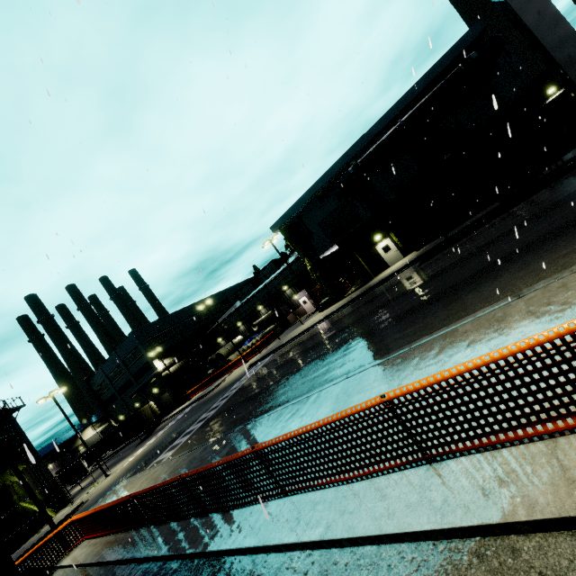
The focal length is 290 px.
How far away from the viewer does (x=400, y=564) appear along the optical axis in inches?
128

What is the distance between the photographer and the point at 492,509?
2984 mm

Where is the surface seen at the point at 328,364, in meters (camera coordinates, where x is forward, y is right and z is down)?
(12.97, 1.80, 3.42)

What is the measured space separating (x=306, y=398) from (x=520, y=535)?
744 centimetres

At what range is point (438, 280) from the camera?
13219mm

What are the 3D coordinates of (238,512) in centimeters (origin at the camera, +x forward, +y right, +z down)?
(620, -106, 483)

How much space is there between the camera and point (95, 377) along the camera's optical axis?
5900 centimetres

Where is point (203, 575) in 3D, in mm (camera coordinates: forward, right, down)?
(5352, -1564, 5343)

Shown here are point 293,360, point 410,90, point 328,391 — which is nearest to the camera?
point 328,391

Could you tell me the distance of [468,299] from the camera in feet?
29.6

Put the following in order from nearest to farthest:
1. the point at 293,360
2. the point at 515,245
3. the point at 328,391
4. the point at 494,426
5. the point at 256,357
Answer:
the point at 494,426 → the point at 328,391 → the point at 515,245 → the point at 293,360 → the point at 256,357

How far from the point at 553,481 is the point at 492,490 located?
1.87ft

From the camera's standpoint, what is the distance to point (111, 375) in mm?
56250

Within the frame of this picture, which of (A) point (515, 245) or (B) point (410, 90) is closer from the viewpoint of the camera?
(A) point (515, 245)

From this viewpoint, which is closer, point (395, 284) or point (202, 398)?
point (395, 284)

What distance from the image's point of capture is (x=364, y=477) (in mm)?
4645

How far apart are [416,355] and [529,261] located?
4.81m

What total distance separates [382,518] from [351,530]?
0.48 meters

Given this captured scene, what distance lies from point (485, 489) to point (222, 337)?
5214 centimetres

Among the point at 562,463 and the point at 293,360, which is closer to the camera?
the point at 562,463

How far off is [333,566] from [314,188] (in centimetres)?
2701

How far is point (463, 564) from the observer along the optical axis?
2867 mm

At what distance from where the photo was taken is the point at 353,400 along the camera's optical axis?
735 cm
